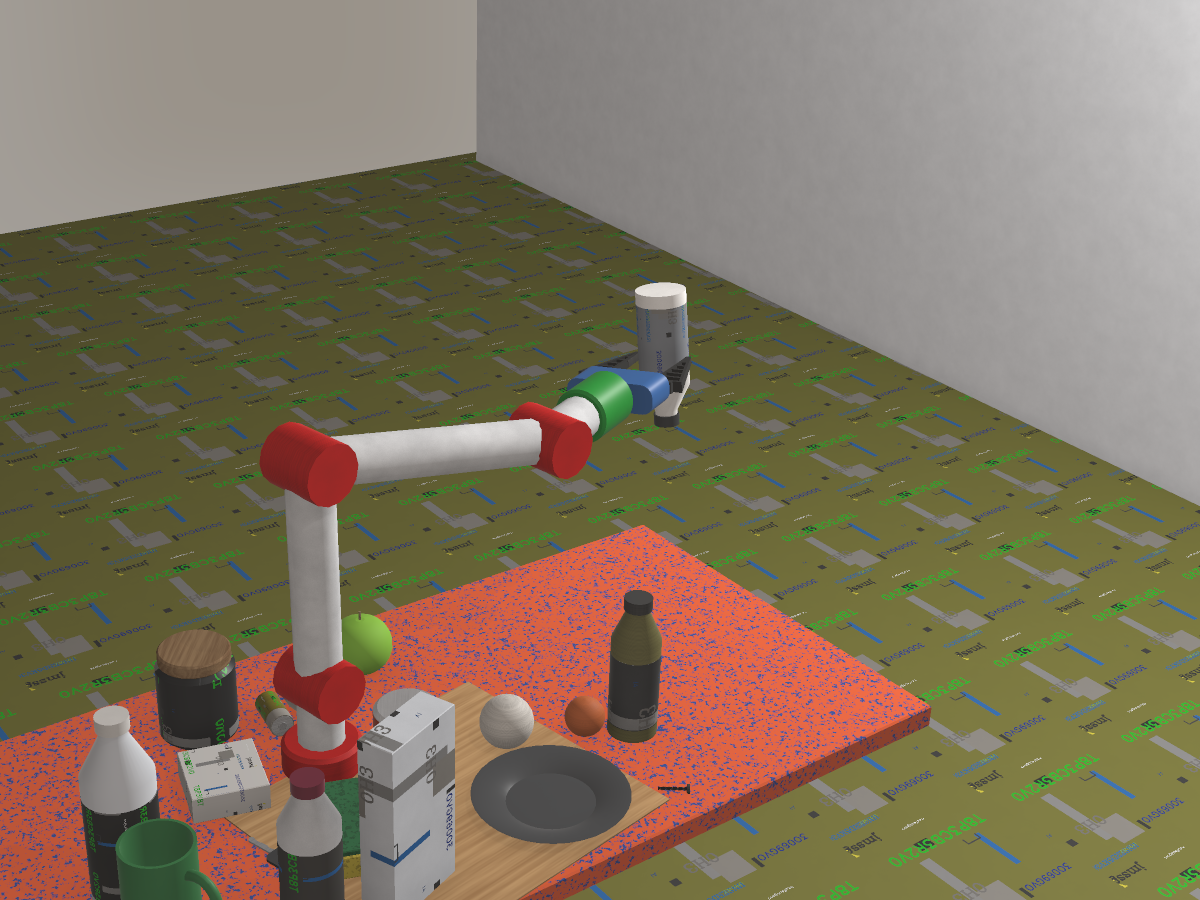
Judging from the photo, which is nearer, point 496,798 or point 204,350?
point 496,798

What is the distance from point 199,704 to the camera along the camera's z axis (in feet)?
5.80

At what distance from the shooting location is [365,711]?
187.2 centimetres

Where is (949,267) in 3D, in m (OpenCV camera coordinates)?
(0.988, -0.516, 4.936)

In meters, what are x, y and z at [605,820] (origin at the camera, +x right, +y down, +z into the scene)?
(0.005, 0.360, 1.697)

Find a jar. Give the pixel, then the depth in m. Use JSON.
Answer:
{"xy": [196, 689], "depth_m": 1.759}

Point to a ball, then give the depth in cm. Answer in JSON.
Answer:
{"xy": [584, 716], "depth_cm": 181.7}

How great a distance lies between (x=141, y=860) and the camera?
154.0cm

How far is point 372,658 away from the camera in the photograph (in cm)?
190.4

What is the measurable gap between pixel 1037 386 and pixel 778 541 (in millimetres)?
1053

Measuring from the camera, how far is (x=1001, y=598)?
3.96 meters

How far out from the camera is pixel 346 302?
17.957ft

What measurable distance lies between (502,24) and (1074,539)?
3299 mm

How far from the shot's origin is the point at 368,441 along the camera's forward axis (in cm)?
164.8

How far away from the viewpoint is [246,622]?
12.309ft

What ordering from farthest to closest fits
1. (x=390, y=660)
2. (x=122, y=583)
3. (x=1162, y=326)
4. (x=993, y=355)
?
1. (x=993, y=355)
2. (x=1162, y=326)
3. (x=122, y=583)
4. (x=390, y=660)

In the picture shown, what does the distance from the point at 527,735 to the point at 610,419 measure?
1.120ft

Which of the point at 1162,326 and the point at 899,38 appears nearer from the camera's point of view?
the point at 1162,326

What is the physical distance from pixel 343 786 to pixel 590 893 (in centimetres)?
139.6
